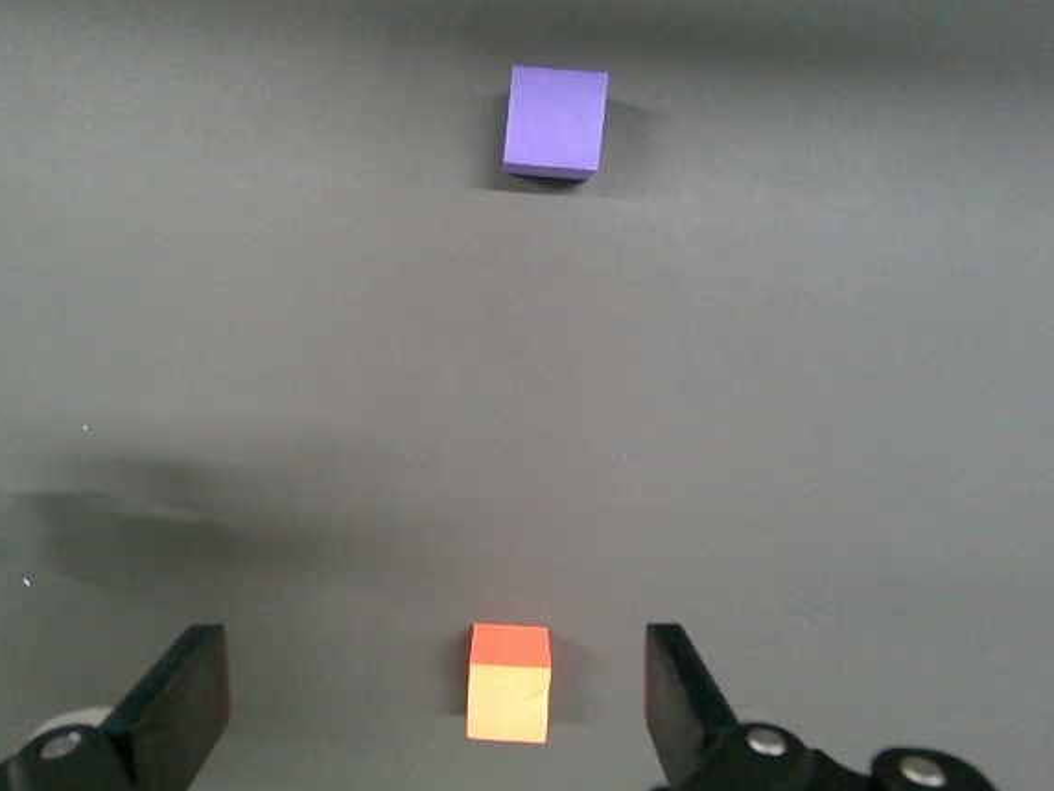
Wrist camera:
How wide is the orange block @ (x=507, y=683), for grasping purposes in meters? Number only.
0.062
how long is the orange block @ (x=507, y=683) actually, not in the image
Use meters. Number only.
0.087
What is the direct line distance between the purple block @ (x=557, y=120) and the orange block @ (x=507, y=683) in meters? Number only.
0.401
